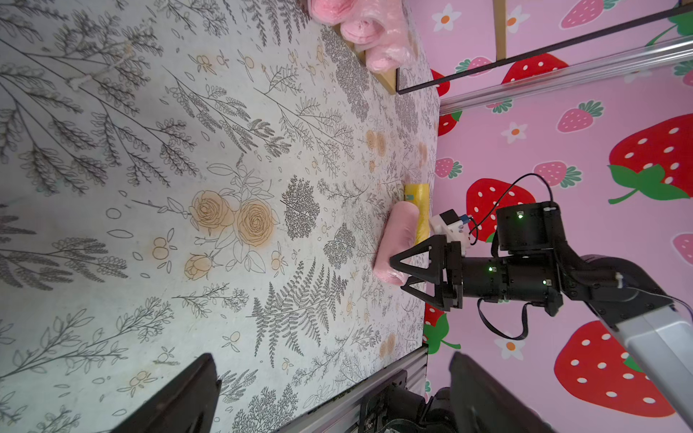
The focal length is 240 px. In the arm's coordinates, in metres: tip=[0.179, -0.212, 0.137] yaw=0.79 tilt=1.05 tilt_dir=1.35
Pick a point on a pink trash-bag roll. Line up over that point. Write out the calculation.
Pink trash-bag roll: pixel (398, 241)
Where the gripper would land: (184, 305)
Gap right in the picture ≈ 0.314 m
Gap up in the picture ≈ 0.025 m
Picture right, in the arm's axes = (cos(yaw), sin(yaw)) = (cos(0.79), sin(0.79)) = (0.704, 0.710)
Picture up, in the arm's axes = (-sin(yaw), cos(yaw)) = (-0.710, 0.704)
Move = gap right × picture right + gap up × picture up = 0.314 × (0.704, 0.710) + 0.025 × (-0.710, 0.704) = (0.203, 0.241) m
New position = tip + move = (0.179, -0.212) + (0.203, 0.241) = (0.382, 0.029) m
Distance to move = √(0.203² + 0.241²) = 0.315 m
Already lined up (within 0.02 m)? 0.315 ≥ 0.02, so no
